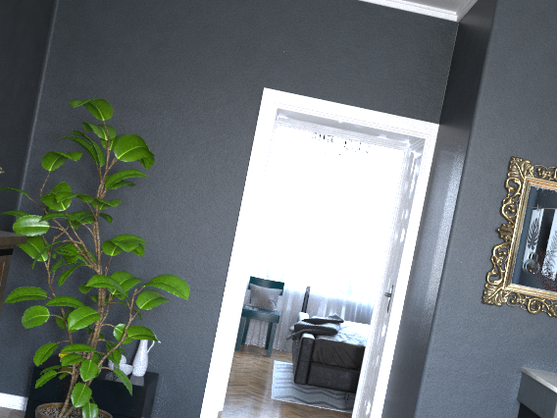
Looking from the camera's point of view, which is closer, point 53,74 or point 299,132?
point 53,74

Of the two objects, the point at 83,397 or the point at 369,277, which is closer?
the point at 83,397

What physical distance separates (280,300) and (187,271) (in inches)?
182

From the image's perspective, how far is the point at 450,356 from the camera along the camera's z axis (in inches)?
174

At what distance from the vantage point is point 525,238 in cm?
440

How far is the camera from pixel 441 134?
5347mm

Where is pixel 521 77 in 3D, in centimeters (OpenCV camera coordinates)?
(125, -68, 443)

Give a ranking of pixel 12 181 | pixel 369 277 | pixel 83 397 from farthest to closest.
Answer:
pixel 369 277 > pixel 12 181 > pixel 83 397

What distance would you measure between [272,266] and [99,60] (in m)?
4.86

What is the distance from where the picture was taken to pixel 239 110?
5.58m

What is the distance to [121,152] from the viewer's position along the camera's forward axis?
4.44m

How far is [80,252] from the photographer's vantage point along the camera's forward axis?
450 centimetres

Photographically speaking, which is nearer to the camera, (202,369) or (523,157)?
(523,157)

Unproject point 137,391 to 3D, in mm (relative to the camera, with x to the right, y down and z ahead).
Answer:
(-806, 1052, 5027)

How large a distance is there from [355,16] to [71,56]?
70.8 inches

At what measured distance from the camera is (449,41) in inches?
220

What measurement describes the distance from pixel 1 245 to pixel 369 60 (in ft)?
8.67

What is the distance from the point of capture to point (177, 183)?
5579 millimetres

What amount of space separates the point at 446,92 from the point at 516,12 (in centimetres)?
110

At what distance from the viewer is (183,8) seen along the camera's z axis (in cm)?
560

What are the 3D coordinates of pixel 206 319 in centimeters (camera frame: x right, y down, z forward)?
(-46, 70, 556)

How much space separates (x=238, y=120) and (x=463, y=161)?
167cm

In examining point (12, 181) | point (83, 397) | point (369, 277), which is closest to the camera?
point (83, 397)
